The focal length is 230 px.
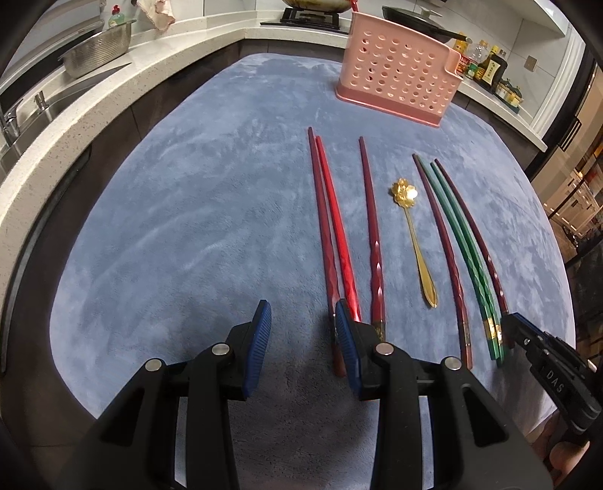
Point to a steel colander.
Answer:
(98, 51)

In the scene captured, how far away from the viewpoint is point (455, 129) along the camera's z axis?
0.327 meters

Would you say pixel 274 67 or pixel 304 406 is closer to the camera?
pixel 304 406

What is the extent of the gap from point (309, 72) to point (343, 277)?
1.302 feet

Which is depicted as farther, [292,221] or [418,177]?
[418,177]

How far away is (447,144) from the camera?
0.932ft

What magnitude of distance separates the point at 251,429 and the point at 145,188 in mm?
212

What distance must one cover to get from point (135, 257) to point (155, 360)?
11.1cm

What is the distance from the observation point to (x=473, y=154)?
289 mm

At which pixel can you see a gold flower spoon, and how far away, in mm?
[416, 241], 180 mm

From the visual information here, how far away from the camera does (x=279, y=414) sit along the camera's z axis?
0.109 meters

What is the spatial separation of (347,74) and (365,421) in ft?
1.267

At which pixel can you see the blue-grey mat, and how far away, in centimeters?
(188, 196), 17.6 centimeters

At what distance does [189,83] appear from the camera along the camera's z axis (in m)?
0.352

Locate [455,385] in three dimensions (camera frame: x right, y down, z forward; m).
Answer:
(0.050, 0.046, 0.053)

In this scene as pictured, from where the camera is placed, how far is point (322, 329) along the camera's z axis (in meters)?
0.138

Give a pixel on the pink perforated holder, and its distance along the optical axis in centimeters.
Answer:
[396,71], 23.7 centimeters

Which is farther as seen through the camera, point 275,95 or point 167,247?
point 275,95

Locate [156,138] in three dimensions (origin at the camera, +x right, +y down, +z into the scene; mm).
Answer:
(-173, -127, 215)

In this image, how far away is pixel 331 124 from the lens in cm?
25.3

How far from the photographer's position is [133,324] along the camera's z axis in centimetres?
12.1
